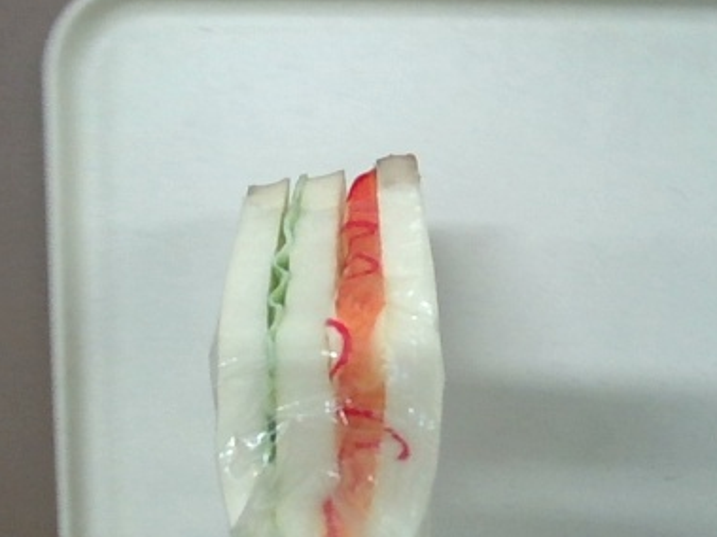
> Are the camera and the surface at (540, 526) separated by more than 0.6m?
No
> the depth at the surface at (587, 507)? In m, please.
0.272
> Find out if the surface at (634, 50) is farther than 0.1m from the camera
Yes
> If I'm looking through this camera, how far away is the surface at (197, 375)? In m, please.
0.285
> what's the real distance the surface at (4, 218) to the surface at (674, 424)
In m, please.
0.269
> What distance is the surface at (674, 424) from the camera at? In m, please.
0.268
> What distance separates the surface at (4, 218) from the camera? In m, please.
0.292
